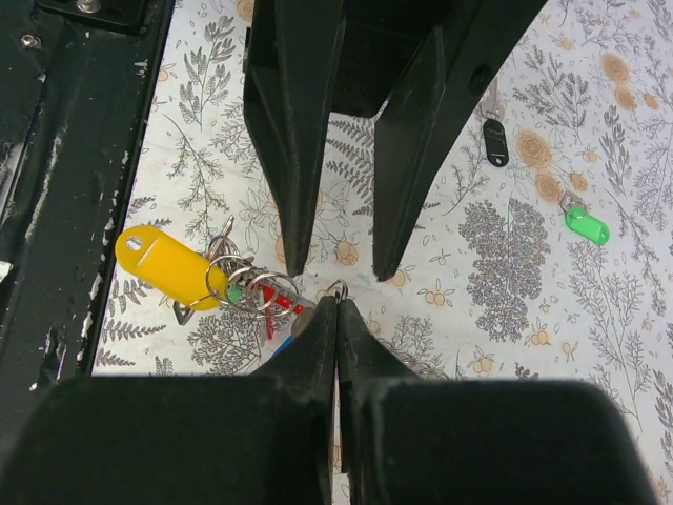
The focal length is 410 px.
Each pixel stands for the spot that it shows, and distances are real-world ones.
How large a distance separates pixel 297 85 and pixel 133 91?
23.4 cm

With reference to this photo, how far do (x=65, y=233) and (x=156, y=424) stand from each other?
28.0 centimetres

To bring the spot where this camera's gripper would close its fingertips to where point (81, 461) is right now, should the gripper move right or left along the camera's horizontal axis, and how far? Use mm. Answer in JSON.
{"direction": "left", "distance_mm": 18}

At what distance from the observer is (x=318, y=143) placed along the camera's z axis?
131 millimetres

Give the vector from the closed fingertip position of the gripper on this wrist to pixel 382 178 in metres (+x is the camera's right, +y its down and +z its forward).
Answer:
(0.018, -0.051, 0.021)

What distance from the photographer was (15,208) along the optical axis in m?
0.26

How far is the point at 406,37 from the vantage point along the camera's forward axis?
0.480 ft

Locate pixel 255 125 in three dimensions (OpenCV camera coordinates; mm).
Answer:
(-36, -55, 171)

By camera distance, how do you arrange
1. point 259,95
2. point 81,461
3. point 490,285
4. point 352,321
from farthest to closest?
point 490,285
point 259,95
point 352,321
point 81,461

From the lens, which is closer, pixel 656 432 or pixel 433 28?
pixel 433 28

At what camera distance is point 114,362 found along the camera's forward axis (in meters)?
0.25

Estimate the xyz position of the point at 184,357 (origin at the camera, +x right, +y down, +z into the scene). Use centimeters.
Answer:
(-9.8, 6.3, 25.8)

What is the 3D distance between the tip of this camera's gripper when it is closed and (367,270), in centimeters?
16.0

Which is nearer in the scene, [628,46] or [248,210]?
[248,210]

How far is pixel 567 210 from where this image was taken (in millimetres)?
377

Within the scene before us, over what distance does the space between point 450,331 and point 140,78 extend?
0.30m

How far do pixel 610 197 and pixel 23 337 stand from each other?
0.49 meters

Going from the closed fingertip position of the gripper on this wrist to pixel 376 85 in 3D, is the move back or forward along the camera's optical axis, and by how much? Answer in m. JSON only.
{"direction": "forward", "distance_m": 0.020}

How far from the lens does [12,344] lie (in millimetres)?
235

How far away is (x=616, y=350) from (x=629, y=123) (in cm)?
25.2

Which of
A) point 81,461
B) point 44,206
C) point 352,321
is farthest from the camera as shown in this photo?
point 44,206

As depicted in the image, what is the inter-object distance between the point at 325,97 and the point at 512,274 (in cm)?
27.0

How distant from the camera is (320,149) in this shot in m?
0.13

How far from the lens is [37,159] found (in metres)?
0.27

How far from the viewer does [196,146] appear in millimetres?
300

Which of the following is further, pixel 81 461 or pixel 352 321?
pixel 352 321

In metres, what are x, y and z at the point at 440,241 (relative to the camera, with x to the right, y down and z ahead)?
(0.080, -0.013, 0.332)
